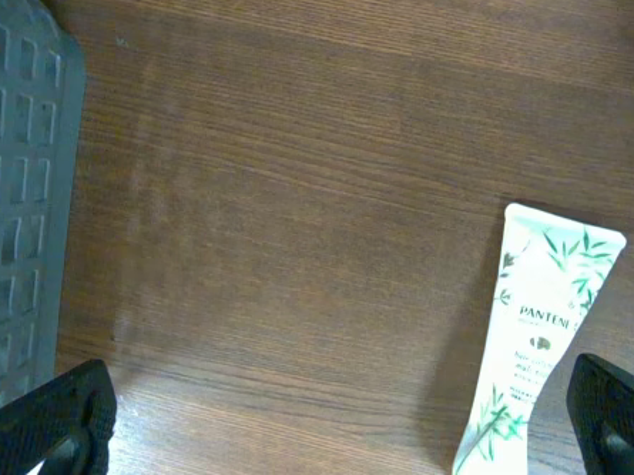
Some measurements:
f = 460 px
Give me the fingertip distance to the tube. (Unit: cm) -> 24.4 centimeters
